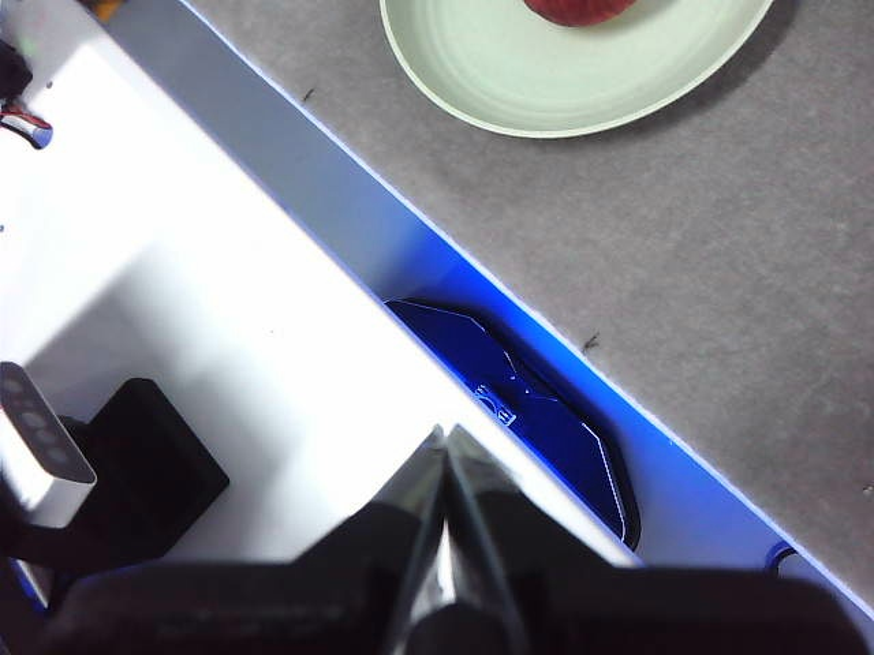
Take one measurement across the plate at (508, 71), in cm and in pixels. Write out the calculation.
Real size: about 15.2 cm
Edges: (404, 68), (717, 68)
Apparent size = 717 - 404 = 313 px
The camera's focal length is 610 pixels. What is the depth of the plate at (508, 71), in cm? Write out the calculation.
Distance from the camera = focal length * real size / apparent size = 610 * 15.2 / 313 = 29.6 cm
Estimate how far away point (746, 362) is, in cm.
27.6
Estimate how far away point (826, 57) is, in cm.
28.2
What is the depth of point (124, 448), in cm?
37.1
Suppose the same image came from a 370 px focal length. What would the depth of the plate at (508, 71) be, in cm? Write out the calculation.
Distance from the camera = focal length * real size / apparent size = 370 * 15.2 / 313 = 18.0 cm
